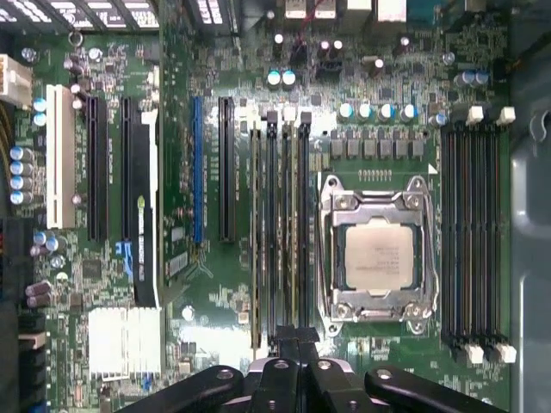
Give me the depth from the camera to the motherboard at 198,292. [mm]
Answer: approx. 218 millimeters
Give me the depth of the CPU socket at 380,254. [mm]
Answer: approx. 214 millimeters
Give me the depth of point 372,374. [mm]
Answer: approx. 107 millimeters
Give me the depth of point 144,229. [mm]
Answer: approx. 149 millimeters
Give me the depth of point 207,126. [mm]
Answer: approx. 218 millimeters
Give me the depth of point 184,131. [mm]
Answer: approx. 182 millimeters
